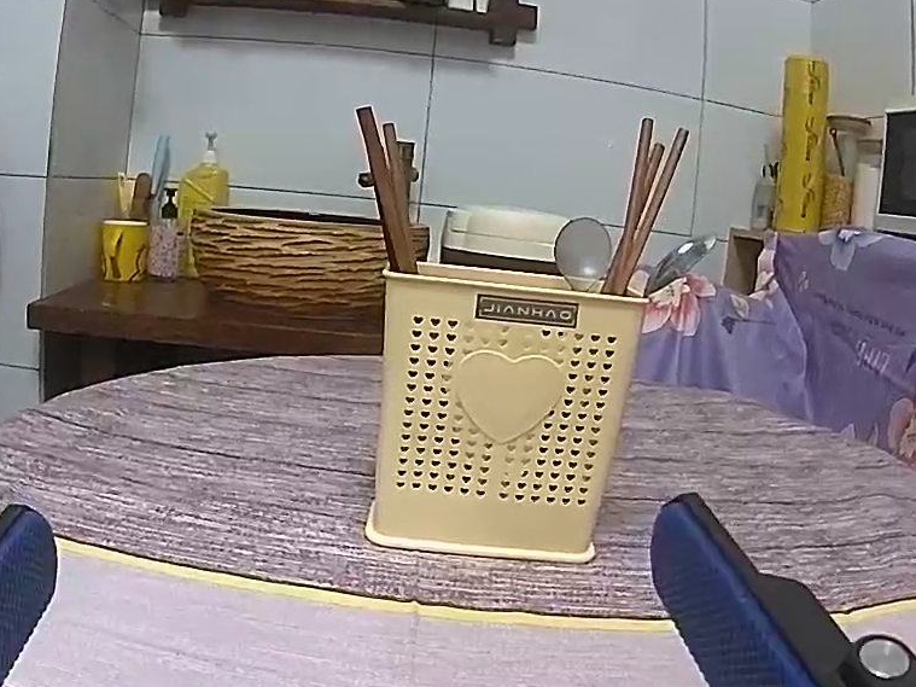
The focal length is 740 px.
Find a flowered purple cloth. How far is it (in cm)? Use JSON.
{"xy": [824, 329], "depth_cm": 107.8}
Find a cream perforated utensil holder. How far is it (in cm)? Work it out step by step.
Position in the image: (509, 373)
Opposite edges: (381, 403), (619, 423)
Size in the image = √((619 - 381)² + (423 - 403)²) = 239 px
Actual size ≈ 13.0 cm
Distance from the camera = focal length × actual size / size in the image = 740 × 13.0 / 239 = 40.3 cm
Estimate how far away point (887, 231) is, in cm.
105.4
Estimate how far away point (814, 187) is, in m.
1.236
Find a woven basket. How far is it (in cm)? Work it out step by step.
Position in the image: (268, 258)
Opposite edges: (284, 308), (292, 213)
Size in the image = √((292 - 284)² + (308 - 213)²) = 95 px
Actual size ≈ 13.7 cm
Distance from the camera = focal length × actual size / size in the image = 740 × 13.7 / 95 = 106.7 cm
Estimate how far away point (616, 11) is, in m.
1.408
